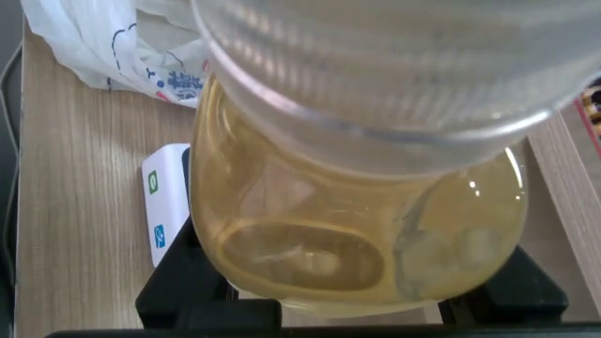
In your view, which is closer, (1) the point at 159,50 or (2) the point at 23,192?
(2) the point at 23,192

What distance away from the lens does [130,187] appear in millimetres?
268

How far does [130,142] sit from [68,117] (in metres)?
0.049

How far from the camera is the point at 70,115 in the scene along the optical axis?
0.255 meters

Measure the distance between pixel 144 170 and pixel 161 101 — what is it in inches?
3.17

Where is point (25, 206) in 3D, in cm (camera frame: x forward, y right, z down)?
(21.9, -19.7, 2.7)

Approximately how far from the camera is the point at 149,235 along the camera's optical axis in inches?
10.11

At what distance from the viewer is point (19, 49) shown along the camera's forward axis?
25.2 centimetres

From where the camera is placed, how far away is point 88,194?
24.6cm

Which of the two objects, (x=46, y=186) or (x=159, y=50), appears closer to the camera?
(x=46, y=186)

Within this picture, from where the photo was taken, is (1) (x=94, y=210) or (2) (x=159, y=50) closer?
(1) (x=94, y=210)

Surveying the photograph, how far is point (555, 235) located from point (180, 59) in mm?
391

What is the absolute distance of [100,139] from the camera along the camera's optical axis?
0.867ft

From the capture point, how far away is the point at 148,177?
0.861ft

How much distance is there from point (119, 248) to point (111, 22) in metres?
0.179

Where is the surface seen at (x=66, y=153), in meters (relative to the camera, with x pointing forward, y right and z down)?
(0.245, -0.188, -0.012)

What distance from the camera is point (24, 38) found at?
0.824 feet

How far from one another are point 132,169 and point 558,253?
37.3cm

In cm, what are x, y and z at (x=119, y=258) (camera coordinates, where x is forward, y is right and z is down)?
(24.6, -14.5, 7.3)

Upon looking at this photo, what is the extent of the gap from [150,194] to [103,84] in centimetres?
11.1

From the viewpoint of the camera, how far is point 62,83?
25.8 cm
